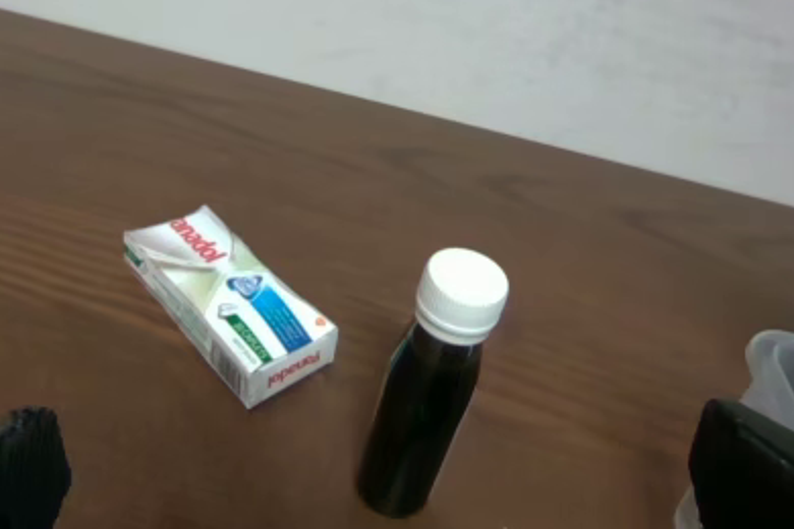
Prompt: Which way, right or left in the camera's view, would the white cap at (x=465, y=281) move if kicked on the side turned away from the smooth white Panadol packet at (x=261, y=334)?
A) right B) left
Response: B)

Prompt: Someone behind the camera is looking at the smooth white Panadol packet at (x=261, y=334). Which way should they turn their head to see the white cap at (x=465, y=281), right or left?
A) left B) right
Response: B)

